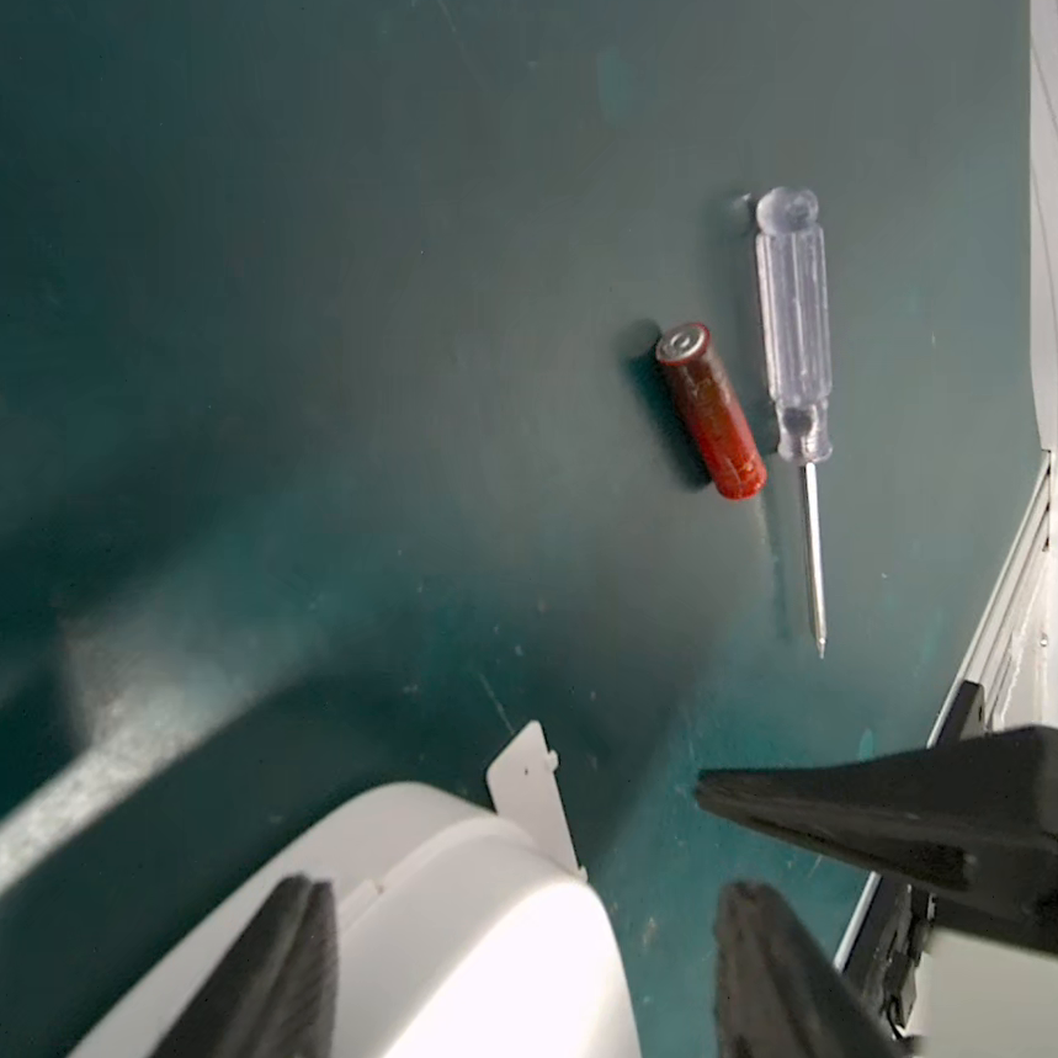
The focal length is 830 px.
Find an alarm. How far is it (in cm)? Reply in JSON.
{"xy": [457, 973], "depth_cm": 10.6}
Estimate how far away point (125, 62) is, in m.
0.100
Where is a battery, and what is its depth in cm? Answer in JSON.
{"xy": [712, 409], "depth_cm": 19.9}
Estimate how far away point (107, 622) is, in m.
0.106
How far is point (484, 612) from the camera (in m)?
0.160
